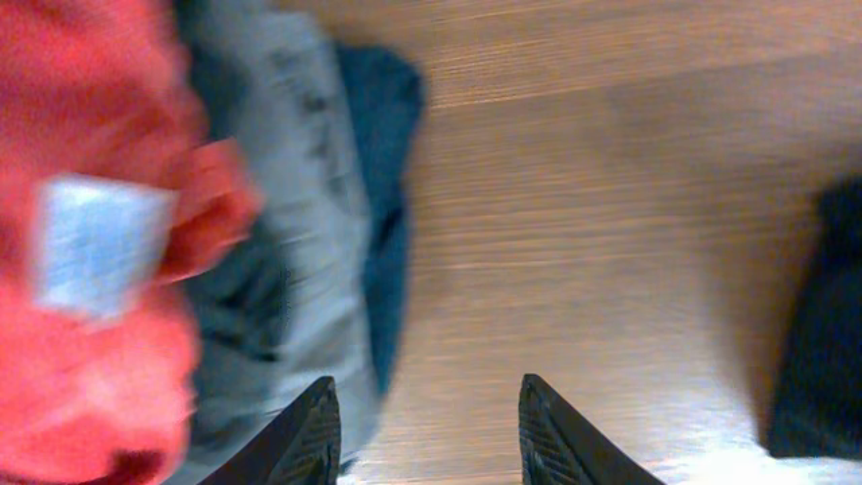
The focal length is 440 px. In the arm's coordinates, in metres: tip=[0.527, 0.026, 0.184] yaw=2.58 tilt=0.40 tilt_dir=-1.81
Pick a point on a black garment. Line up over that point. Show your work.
Black garment: at (815, 430)
Where the gripper would land: (469, 272)
Gap right in the picture: about 0.212 m
Gap up in the picture: about -0.090 m
Picture right, in the arm's axes = (cos(yaw), sin(yaw)) = (cos(2.58), sin(2.58)) = (-0.846, 0.533)
Picture up, in the arm's axes = (-sin(yaw), cos(yaw)) = (-0.533, -0.846)
Move = gap right * picture right + gap up * picture up = 0.212 * (-0.846, 0.533) + (-0.090) * (-0.533, -0.846) = (-0.131, 0.189) m
New position = tip + move = (0.527, 0.026) + (-0.131, 0.189) = (0.396, 0.215) m
Length of the move = sqrt((-0.131)^2 + 0.189^2) = 0.230 m
Lined up already (within 0.02 m)? 0.230 >= 0.02, so no
